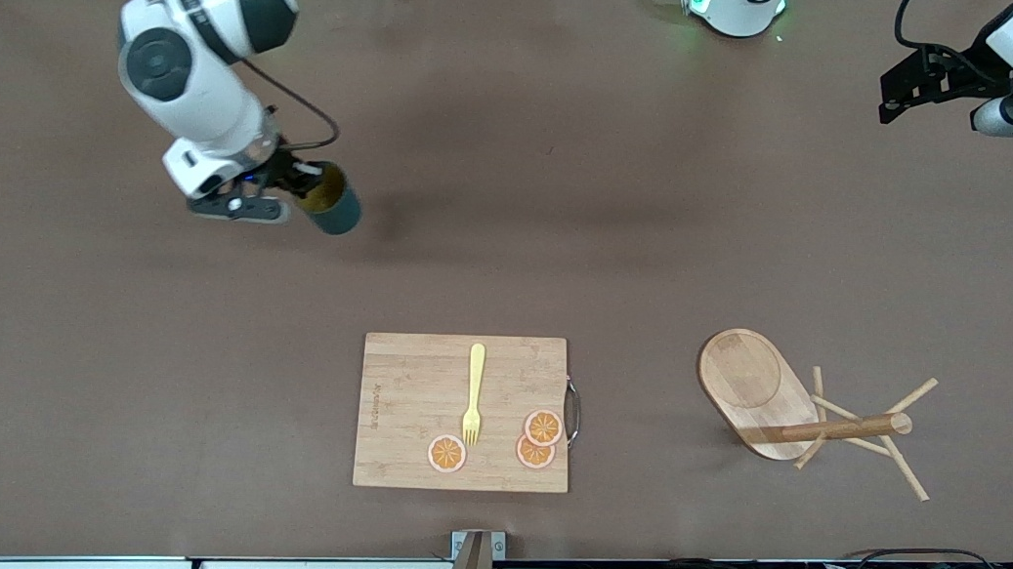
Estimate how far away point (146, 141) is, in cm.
121.9
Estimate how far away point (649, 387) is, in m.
1.039
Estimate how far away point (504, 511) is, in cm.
97.3
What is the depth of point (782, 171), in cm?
117.3
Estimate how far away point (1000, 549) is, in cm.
94.2
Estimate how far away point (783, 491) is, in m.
0.981
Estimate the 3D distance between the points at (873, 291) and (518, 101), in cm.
70.3
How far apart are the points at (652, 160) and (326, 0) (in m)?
0.734
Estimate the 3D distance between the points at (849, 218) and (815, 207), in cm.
6.2
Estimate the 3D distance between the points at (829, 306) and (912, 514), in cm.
32.6
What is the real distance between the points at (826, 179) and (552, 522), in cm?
77.2
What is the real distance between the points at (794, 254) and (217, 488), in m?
1.027
